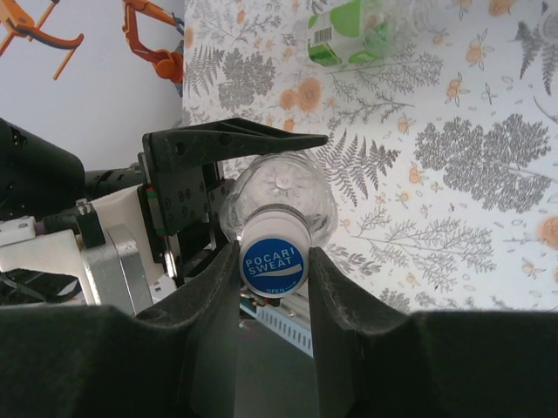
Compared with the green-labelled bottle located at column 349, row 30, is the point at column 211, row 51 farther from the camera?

yes

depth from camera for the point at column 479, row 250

13.5 inches

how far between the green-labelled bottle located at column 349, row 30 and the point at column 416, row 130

5.1 inches

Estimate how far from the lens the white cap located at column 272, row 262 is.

5.3 inches

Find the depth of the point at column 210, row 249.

9.8 inches

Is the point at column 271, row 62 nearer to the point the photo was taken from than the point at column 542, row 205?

no

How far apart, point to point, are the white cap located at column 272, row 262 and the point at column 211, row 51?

24.3 inches

